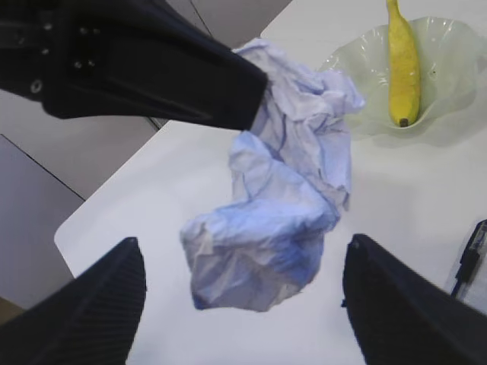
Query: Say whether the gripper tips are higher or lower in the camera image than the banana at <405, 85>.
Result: lower
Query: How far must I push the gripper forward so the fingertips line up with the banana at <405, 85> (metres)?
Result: about 0.385 metres
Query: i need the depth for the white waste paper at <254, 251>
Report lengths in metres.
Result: about 0.102 metres
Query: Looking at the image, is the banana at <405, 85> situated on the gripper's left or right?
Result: right
